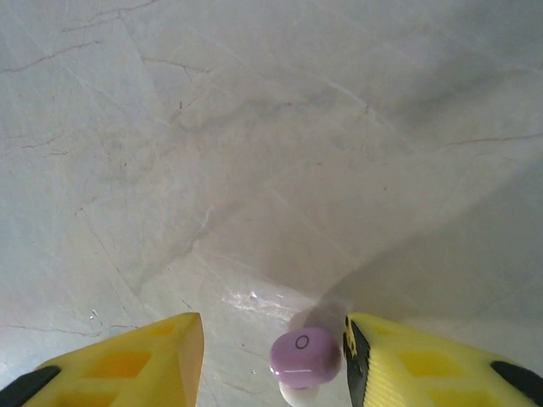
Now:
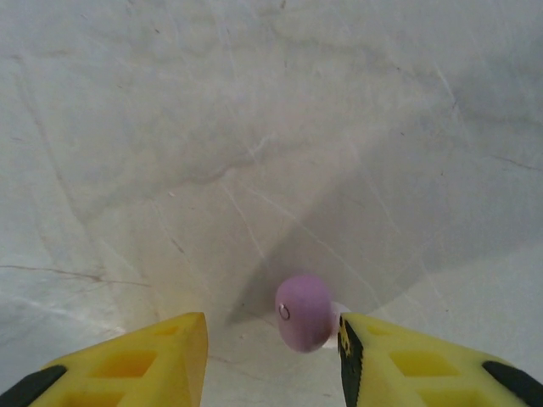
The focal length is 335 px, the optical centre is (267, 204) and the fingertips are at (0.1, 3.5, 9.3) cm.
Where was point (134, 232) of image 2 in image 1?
[160, 297]
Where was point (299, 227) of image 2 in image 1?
[259, 276]
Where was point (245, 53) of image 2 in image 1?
[172, 154]
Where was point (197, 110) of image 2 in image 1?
[162, 206]
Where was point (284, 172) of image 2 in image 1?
[231, 233]
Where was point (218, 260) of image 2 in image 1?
[214, 311]
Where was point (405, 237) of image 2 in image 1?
[369, 268]
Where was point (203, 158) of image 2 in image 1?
[177, 238]
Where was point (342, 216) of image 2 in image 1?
[292, 259]
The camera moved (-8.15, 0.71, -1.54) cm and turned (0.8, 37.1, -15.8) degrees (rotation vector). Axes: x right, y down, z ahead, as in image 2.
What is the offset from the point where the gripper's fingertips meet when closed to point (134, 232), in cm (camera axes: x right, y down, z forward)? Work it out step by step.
Same point in image 1: (160, 297)
Lens distortion: small
Corrected for the turn = (160, 297) rotated by (-0.8, -37.1, 15.8) degrees = (-257, 269)
Shift in x = -257 - 134 = -391 px
Pixels from centre = -257 - 267 = -524 px
Depth = (focal length · move right - pixels from centre · move ahead) / shift = (335 · (-8.15) - (-524) · (-1.54)) / (-391) = (-2730.25 - 806.96) / (-391) = -3537.21 / (-391) = 9.0 cm
Right of the camera = (x - centre x) · depth / focal length = (134 - 267) · 9.0 / 335 = -3.6 cm
Down from the camera = (y - centre y) · depth / focal length = (232 - 204) · 9.0 / 335 = 0.8 cm
Offset = (right, down, depth) - fingertips = (-3.6, 0.8, 9.0) - (0.1, 3.5, 9.3) = (-3.7, -2.7, -0.3) cm
Is that point where the fingertips would close? no
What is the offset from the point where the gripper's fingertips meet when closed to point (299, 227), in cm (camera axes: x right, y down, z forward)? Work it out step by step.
Same point in image 1: (259, 276)
Lens distortion: small
Corrected for the turn = (259, 276) rotated by (-0.8, -37.1, 15.8) degrees = (-27, 260)
Shift in x = -27 - 299 = -326 px
Pixels from centre = -27 - 267 = -294 px
Depth = (focal length · move right - pixels from centre · move ahead) / shift = (335 · (-8.15) - (-294) · (-1.54)) / (-326) = (-2730.25 - 452.76) / (-326) = -3183.01 / (-326) = 9.8 cm
Right of the camera = (x - centre x) · depth / focal length = (299 - 267) · 9.8 / 335 = 0.9 cm
Down from the camera = (y - centre y) · depth / focal length = (227 - 204) · 9.8 / 335 = 0.7 cm
Offset = (right, down, depth) - fingertips = (0.9, 0.7, 9.8) - (0.1, 3.5, 9.3) = (0.8, -2.8, 0.5) cm
Is that point where the fingertips would close? no
